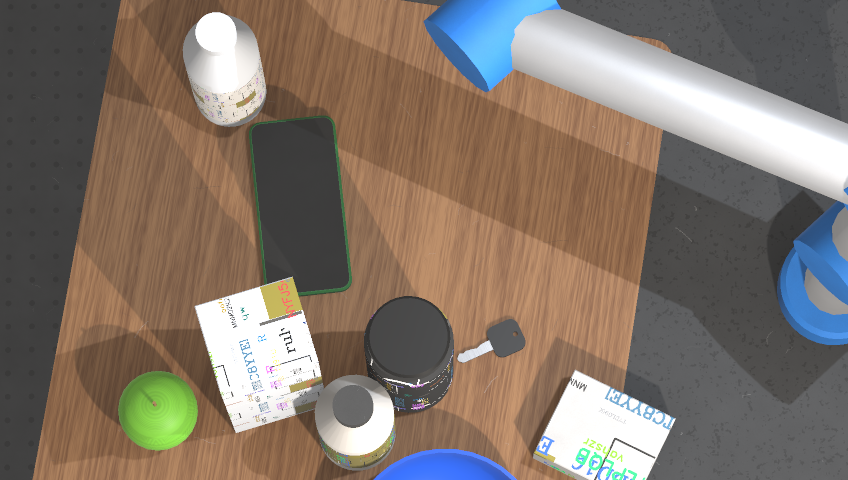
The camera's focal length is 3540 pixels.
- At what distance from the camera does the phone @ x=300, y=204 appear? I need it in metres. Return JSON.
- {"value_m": 2.8}
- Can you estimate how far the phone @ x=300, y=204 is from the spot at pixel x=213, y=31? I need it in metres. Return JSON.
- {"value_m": 0.2}
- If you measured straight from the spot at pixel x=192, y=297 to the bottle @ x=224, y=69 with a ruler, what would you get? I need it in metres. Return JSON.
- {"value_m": 0.2}
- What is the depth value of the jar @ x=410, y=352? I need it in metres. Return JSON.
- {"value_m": 2.6}
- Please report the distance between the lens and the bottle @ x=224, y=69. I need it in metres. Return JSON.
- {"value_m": 2.6}
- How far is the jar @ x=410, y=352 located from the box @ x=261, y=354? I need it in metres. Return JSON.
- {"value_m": 0.1}
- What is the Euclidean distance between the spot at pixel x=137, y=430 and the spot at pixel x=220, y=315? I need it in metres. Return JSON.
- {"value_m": 0.2}
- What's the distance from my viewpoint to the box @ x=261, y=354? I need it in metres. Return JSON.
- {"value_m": 2.5}
